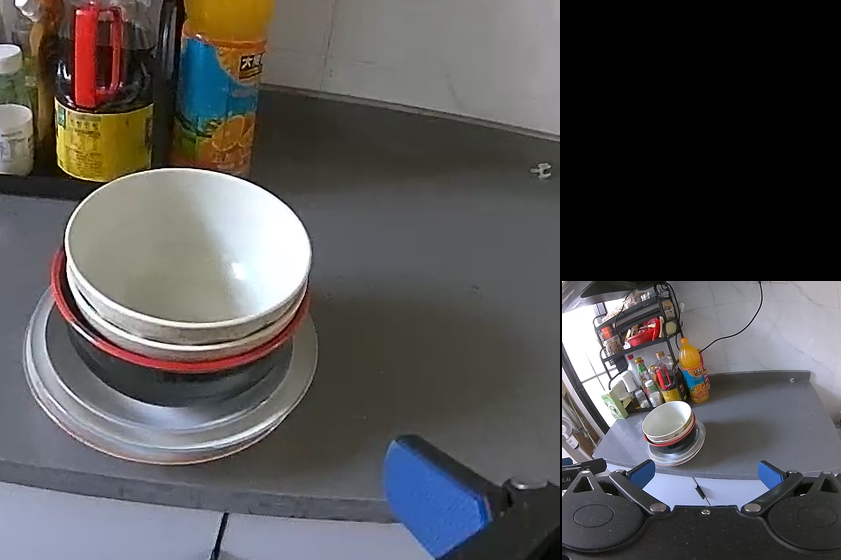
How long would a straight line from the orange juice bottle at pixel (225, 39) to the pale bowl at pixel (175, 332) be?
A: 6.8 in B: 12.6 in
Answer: B
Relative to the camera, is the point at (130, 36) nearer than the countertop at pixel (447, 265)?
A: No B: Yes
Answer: B
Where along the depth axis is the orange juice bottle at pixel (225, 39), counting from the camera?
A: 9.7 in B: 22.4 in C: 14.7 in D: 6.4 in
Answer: B
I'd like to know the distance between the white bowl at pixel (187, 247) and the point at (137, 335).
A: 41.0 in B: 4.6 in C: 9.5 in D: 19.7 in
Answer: B
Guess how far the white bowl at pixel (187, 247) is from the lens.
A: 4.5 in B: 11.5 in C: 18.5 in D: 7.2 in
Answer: C
